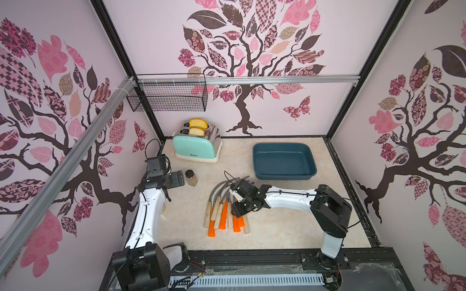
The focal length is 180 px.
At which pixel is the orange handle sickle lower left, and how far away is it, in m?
(212, 229), 0.831 m
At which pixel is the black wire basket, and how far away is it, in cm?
(145, 97), 99.4 cm
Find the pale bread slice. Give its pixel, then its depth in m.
(193, 131), 0.996 m
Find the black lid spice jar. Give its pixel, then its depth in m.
(192, 181), 0.957 m
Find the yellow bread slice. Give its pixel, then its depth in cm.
(198, 123), 102.7 cm
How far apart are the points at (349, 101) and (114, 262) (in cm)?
124.9
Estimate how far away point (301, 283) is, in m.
0.711
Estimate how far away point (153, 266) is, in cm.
39.5
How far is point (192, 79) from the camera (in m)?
0.942
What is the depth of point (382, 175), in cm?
82.5
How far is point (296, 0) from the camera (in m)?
0.711
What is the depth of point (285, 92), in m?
1.034
